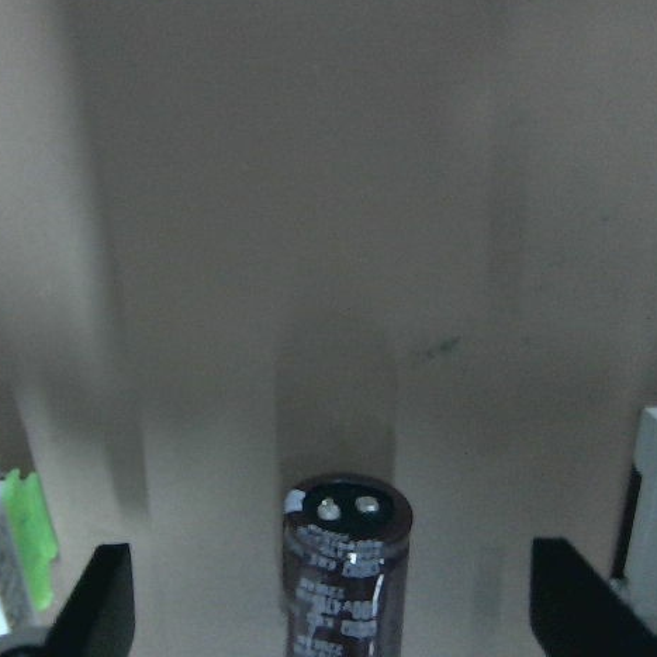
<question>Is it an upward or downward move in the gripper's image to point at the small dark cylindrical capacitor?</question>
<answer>For pointing at the small dark cylindrical capacitor, the required shift in the wrist image is up.</answer>
